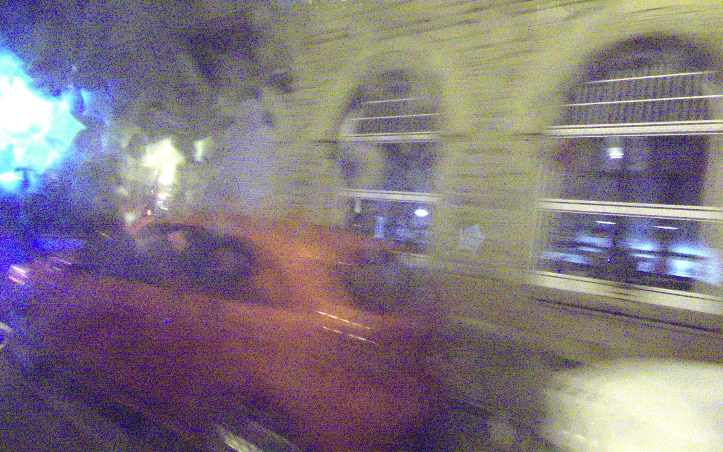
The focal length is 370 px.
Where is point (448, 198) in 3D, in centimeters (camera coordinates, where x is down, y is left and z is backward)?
(-52, -122, -533)

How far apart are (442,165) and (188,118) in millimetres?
6048

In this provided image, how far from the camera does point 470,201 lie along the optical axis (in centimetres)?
510

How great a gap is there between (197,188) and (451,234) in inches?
230

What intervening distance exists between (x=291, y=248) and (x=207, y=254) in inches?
26.2

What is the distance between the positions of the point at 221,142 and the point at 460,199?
18.5ft

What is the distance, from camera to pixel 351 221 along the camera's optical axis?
22.3 feet

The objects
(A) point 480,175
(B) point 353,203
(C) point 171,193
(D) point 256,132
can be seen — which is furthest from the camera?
(C) point 171,193

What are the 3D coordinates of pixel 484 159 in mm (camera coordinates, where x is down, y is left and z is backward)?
(-999, -1655, -5047)

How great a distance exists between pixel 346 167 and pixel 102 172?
9774 millimetres

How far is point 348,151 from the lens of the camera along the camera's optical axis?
6621 mm

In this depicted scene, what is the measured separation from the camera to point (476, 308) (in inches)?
197

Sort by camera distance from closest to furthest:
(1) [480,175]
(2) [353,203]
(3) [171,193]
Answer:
(1) [480,175] < (2) [353,203] < (3) [171,193]

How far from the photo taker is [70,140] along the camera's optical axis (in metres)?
11.8

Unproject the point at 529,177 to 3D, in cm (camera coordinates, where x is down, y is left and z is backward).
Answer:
(-73, -216, -482)

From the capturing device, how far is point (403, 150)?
20.1ft

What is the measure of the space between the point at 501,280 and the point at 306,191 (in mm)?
3590

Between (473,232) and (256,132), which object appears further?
(256,132)

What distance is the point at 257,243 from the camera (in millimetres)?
2149

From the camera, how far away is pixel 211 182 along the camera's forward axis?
27.0 ft

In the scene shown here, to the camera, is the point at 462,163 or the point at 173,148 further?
the point at 173,148

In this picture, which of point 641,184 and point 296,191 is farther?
point 641,184

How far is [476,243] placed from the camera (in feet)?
16.6
